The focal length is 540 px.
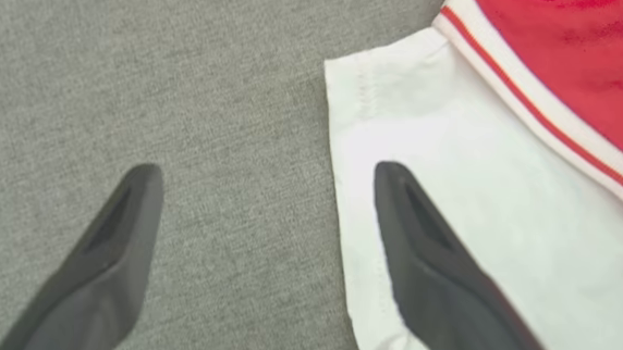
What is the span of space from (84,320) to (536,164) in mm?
178

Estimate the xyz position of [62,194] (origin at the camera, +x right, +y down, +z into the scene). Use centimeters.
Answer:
(-9.4, 0.7, 19.1)

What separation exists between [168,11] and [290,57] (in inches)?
2.17

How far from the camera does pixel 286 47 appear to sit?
0.698 feet

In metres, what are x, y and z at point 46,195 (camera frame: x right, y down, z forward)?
(-0.100, 0.008, 0.191)

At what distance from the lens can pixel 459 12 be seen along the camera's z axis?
0.663ft

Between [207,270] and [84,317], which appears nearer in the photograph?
[84,317]

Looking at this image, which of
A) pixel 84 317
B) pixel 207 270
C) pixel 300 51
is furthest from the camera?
pixel 300 51

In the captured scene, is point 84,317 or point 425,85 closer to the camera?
point 84,317

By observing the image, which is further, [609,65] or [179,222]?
[609,65]

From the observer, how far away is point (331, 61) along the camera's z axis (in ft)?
0.675

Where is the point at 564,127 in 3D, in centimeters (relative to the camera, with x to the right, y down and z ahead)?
(9.3, -1.8, 20.8)

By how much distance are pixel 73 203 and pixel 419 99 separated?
0.137 meters

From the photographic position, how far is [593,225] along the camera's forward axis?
20.5 cm

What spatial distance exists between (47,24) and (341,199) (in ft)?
0.464

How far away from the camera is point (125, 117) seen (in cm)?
20.0

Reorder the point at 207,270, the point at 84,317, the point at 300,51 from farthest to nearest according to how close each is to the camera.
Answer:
the point at 300,51 → the point at 207,270 → the point at 84,317

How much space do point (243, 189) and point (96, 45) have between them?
0.285 feet

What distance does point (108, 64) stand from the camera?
205 mm

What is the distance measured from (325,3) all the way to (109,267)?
17.0cm

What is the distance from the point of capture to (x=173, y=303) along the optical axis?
186 mm

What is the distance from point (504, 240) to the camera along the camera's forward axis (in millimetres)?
200

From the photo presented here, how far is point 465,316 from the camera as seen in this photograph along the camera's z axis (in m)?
0.076
